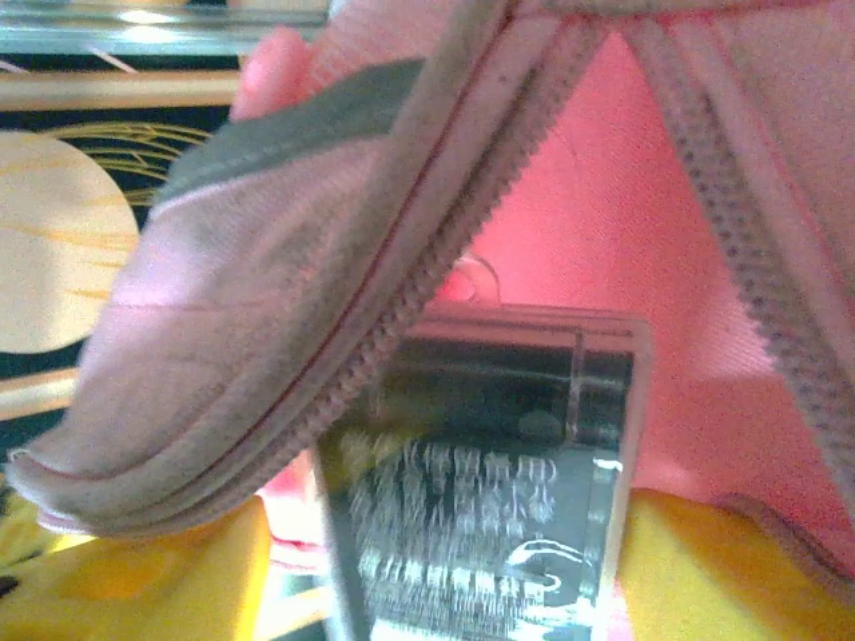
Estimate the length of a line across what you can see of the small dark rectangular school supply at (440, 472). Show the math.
True size ≈ 4.5 cm
Edges: (322, 472), (632, 472)
Size in the image = 632 − 322 = 310 px
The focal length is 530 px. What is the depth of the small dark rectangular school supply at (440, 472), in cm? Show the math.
Distance from the camera = focal length × true size / size in the image = 530 × 4.5 / 310 = 7.7 cm
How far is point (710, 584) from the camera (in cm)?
6.2
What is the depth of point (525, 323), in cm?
7.4
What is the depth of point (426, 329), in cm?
7.3
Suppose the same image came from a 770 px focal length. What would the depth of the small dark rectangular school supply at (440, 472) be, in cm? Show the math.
Distance from the camera = focal length × true size / size in the image = 770 × 4.5 / 310 = 11.2 cm
